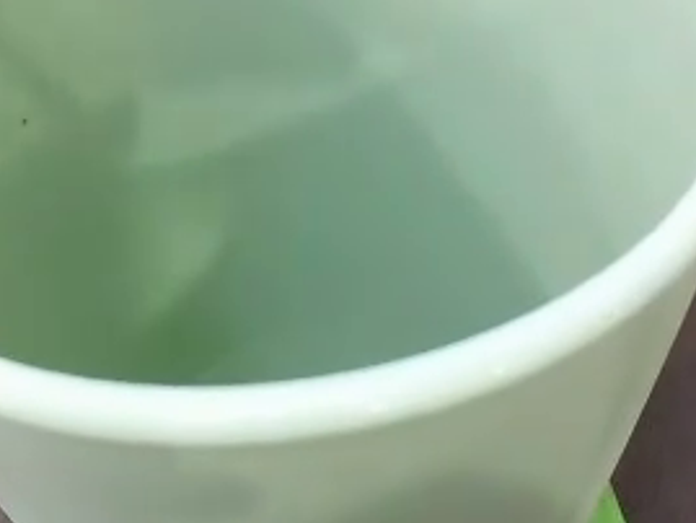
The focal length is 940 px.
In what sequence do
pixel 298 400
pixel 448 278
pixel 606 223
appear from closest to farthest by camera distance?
1. pixel 298 400
2. pixel 606 223
3. pixel 448 278

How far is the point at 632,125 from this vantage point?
95 millimetres

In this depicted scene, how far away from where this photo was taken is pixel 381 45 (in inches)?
4.60

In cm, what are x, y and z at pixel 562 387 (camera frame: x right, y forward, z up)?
(1.4, 5.9, -0.8)

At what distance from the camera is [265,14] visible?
0.115 m

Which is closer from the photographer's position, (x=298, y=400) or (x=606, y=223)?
(x=298, y=400)

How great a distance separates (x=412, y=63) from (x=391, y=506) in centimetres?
6.8

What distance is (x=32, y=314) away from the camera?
11.2cm

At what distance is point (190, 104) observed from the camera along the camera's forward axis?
0.395 feet

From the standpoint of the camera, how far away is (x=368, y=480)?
59 mm

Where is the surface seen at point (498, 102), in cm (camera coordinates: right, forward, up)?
(1.9, 11.4, 2.0)

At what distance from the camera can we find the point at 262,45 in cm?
11.8

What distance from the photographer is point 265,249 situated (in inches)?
5.43

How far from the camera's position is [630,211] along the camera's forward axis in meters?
0.099

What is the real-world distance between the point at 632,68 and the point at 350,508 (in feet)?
0.183

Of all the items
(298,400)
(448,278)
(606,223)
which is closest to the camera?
(298,400)

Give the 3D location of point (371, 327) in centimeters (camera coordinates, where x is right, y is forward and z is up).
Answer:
(0.4, 14.6, -1.0)

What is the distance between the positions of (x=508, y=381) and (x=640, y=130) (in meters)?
0.048

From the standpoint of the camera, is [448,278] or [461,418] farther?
[448,278]

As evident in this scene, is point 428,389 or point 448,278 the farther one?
point 448,278

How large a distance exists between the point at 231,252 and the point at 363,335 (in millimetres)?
26

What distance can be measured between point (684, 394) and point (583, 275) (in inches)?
5.39

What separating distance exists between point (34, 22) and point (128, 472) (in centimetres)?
6.4
